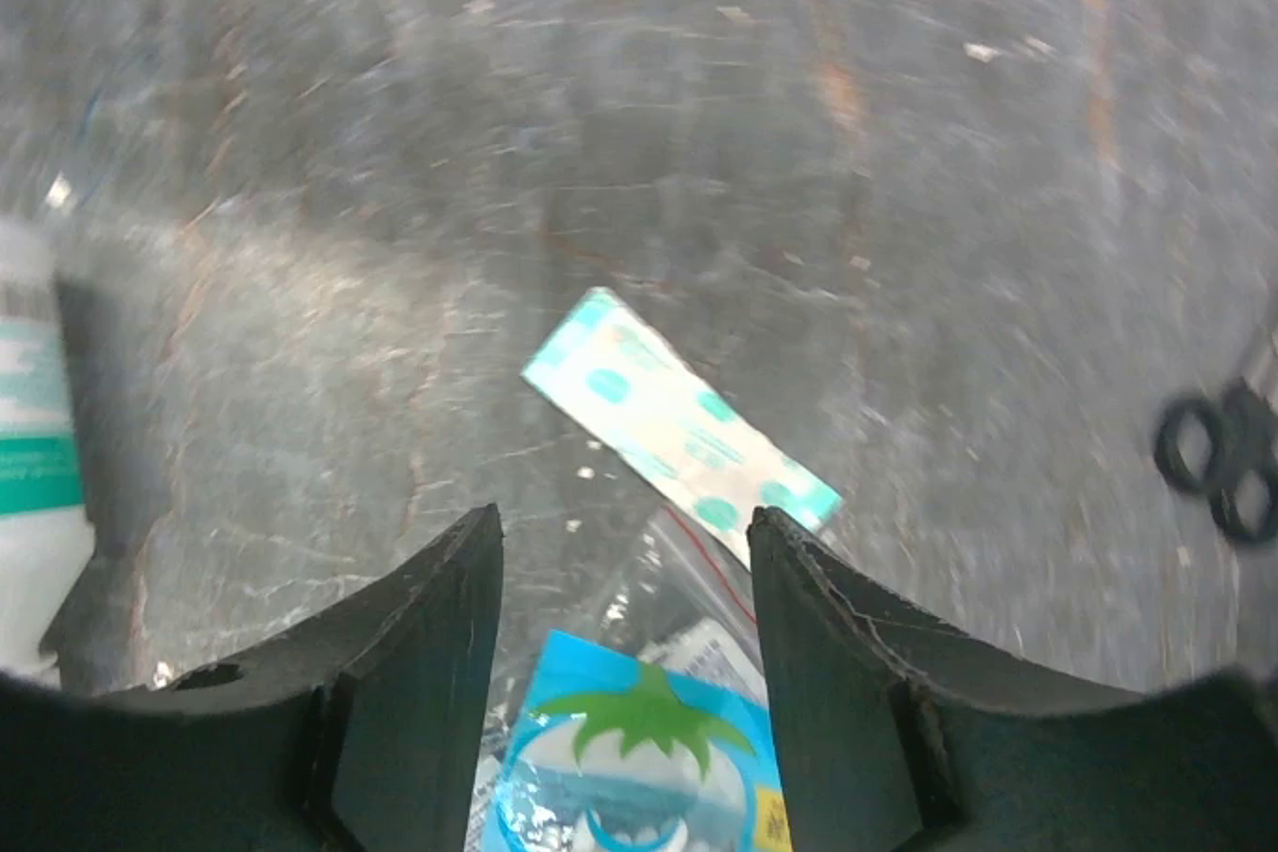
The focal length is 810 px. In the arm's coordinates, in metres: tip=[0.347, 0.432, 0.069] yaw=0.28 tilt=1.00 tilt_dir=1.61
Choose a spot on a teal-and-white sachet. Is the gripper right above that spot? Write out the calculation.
Teal-and-white sachet: at (607, 371)
Going straight down, the gripper lands at: (549, 513)
Error right in the picture ~ 0.015 m
Error up in the picture ~ 0.036 m
Picture right, in the arm's axes = (cos(yaw), sin(yaw)) = (cos(0.28), sin(0.28)) = (0.961, 0.276)
Picture up, in the arm's axes = (-sin(yaw), cos(yaw)) = (-0.276, 0.961)
Move = error right * picture right + error up * picture up = 0.015 * (0.961, 0.276) + 0.036 * (-0.276, 0.961) = (0.004, 0.039) m
Target = tip + move = (0.347, 0.432) + (0.004, 0.039) = (0.351, 0.471) m
Distance to move = sqrt(0.004**2 + 0.039**2) = 0.039 m
Lined up (within 0.02 m)? 0.039 >= 0.02, so no
